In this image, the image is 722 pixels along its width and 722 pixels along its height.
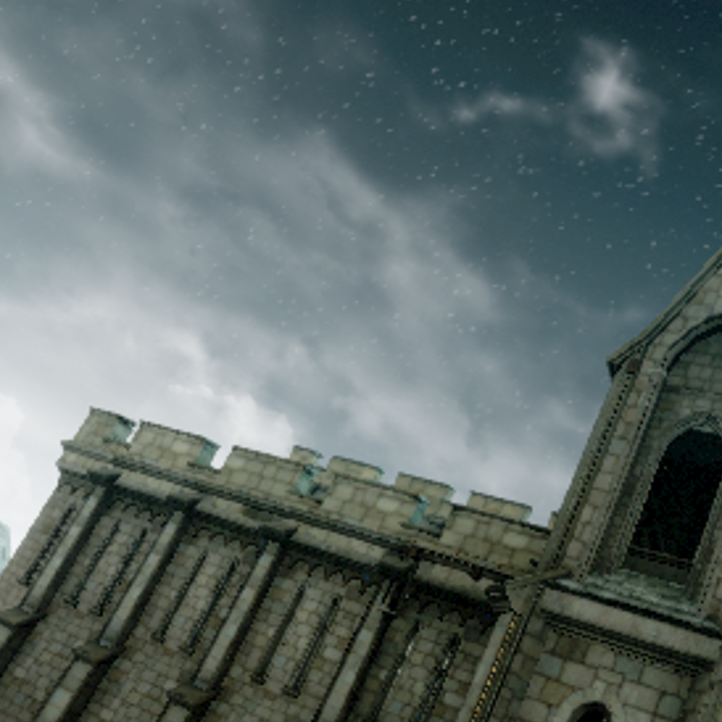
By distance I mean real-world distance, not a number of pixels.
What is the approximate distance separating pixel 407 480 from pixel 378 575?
16.0 metres

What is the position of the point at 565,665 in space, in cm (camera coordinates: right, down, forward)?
(374, 559, 1433)

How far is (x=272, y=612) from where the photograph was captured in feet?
65.6

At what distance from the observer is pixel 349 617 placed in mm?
19086

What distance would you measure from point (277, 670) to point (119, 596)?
213 inches

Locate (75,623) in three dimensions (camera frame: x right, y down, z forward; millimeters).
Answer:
(-7411, 7051, 22143)

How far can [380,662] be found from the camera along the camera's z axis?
1811 cm

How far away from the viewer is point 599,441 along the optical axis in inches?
657

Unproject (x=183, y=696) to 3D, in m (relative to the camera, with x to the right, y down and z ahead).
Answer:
(-4.03, 7.79, 18.74)

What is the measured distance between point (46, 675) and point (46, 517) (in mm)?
4989

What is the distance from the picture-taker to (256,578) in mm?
20429

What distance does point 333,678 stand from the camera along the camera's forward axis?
18.0m

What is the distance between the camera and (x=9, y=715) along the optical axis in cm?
2095

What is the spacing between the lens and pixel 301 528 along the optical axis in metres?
20.9

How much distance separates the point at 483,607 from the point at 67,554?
1190cm

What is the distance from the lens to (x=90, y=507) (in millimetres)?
24004

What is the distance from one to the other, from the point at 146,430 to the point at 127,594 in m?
5.14

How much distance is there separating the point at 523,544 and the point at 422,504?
2992 millimetres
